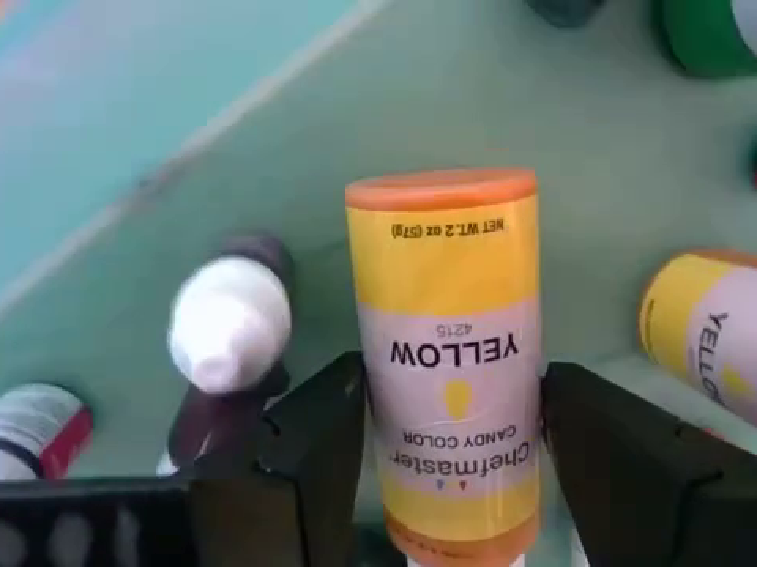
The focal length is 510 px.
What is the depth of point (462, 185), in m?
0.080
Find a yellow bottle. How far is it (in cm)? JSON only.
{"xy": [442, 222], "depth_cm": 8.0}
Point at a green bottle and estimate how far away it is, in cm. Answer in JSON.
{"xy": [735, 38], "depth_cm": 9.5}
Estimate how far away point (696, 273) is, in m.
0.115
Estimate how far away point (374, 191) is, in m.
0.083
